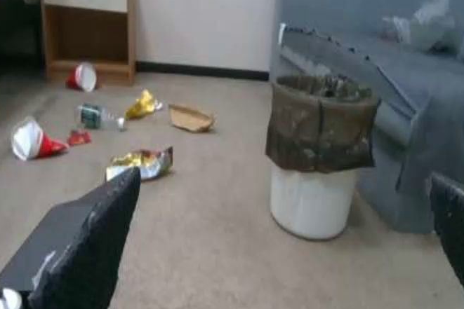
Q: In the real world, how wide is the trash can? Answer in a sentence.
A: The true width of the trash can is 0.239 m.
Q: Quick one: depth of the trash can? Answer in a sentence.
A: By my estimate, the trash can is 0.702 m from the camera.
